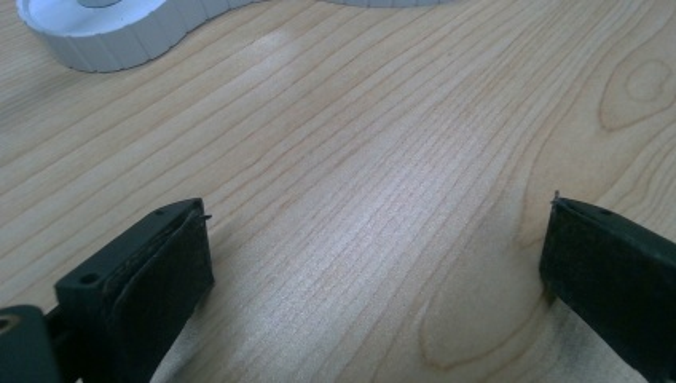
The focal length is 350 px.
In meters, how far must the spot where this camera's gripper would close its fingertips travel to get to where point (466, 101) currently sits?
0.054

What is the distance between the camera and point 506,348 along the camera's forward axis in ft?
0.285

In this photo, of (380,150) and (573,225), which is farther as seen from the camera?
(380,150)

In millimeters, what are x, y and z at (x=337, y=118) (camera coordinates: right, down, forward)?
(0, -25, 119)

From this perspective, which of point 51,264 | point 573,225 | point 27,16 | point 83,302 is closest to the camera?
point 83,302

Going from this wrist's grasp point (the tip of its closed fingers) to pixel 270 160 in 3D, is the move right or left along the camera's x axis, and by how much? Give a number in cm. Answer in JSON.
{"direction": "left", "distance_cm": 3.1}

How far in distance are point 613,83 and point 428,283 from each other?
104mm

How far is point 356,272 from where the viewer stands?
9.6 cm

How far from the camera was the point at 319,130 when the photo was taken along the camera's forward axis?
0.117 meters

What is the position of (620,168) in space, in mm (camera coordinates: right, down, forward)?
(91, -8, 110)

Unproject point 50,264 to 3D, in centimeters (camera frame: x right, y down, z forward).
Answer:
(-8.2, 2.0, 9.7)

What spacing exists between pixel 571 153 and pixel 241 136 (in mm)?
109

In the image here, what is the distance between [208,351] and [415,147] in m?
0.084

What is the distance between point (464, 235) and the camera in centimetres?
10.1

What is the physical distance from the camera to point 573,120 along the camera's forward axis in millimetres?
119

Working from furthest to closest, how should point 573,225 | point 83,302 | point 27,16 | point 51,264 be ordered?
point 27,16, point 51,264, point 573,225, point 83,302

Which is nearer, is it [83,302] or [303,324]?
[83,302]

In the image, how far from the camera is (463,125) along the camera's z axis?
0.387ft

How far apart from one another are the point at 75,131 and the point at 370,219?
4.13 inches

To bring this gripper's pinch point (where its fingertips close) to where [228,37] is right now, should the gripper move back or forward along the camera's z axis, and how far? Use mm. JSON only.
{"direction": "forward", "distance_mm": 24}

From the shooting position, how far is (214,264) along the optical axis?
0.097 meters

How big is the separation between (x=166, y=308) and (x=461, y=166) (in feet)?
0.297

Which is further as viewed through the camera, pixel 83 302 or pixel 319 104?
pixel 319 104

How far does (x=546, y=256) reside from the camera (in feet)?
0.284

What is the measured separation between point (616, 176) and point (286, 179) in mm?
104

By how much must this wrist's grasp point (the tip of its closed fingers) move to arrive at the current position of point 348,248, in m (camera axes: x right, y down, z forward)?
(-0.007, 0.009, -0.015)

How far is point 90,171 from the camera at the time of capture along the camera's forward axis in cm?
11.1
